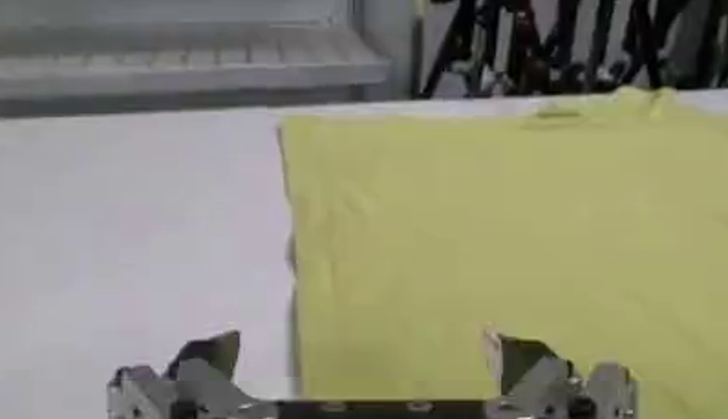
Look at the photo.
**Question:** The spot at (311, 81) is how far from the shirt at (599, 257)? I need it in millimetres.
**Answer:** 760 millimetres

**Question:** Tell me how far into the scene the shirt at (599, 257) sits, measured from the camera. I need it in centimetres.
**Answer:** 37.4 centimetres

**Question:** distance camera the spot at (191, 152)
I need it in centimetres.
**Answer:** 50.4 centimetres

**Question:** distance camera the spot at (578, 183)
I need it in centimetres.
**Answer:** 46.9 centimetres

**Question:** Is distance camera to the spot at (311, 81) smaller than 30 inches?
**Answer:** nope

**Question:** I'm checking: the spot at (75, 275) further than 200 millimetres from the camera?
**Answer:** yep

